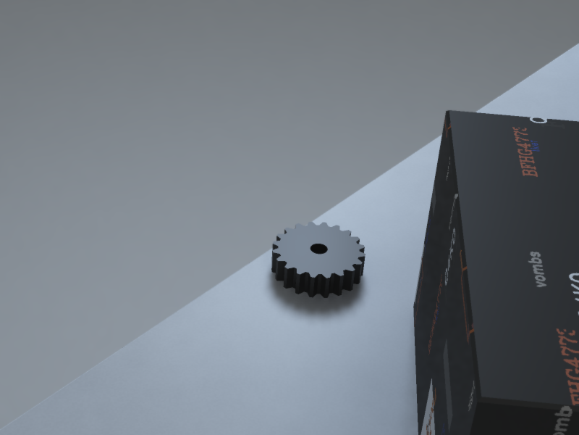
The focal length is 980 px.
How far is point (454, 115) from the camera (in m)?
0.292
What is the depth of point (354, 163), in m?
2.024
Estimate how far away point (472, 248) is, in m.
0.238
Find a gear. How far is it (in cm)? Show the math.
Position in the image: (318, 259)
Edges: (272, 257), (364, 261)
Apparent size = sqrt((364 - 272)^2 + (261 - 257)^2) = 92 px
Real size: about 3.3 cm
Depth = focal length * real size / apparent size = 980 * 3.3 / 92 = 35.2 cm
